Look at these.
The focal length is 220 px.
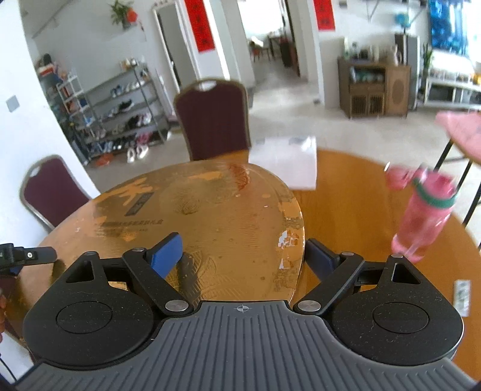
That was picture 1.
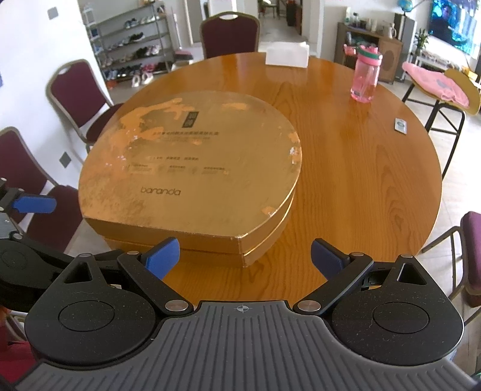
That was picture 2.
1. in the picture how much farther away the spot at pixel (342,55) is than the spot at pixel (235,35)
3.7 feet.
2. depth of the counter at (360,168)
1.4 feet.
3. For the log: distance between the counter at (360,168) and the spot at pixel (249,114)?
0.8 feet.
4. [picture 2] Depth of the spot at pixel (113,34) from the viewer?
7.3 feet.
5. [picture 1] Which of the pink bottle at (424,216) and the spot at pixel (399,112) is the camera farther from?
The spot at pixel (399,112).
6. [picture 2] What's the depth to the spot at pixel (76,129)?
3.6 feet.
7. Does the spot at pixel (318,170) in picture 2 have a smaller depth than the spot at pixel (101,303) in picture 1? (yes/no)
No.
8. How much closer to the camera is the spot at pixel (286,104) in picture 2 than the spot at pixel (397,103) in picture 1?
4.7 feet.
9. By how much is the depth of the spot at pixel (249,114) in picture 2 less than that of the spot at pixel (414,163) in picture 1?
3.7 feet.
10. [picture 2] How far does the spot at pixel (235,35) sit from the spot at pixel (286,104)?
3.3 feet.
